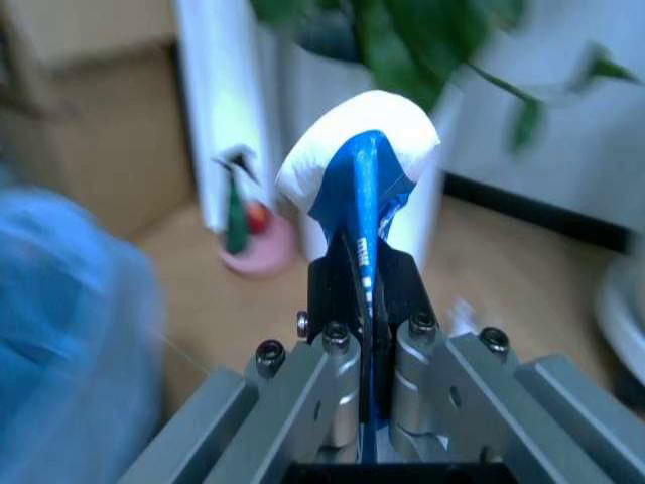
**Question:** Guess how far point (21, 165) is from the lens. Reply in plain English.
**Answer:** From where the picture was taken, point (21, 165) is about 866mm away.

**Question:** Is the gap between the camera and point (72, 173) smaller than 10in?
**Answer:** No.

